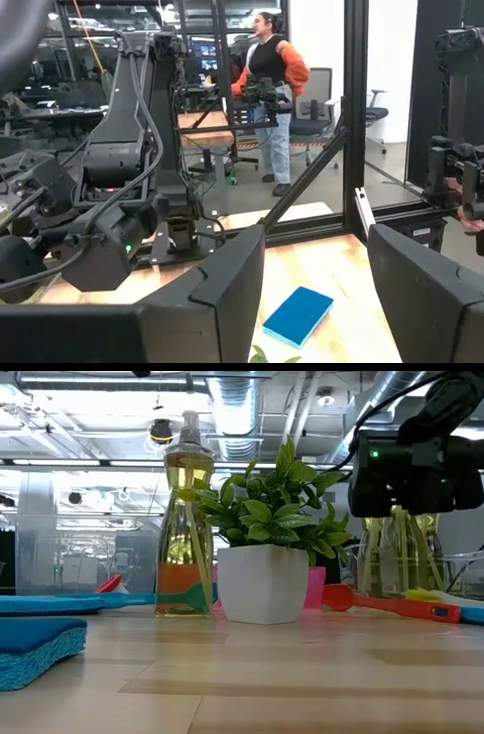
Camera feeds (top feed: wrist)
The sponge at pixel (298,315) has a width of 6.5 centimeters.
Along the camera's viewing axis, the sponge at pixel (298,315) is 47.5 centimeters out.
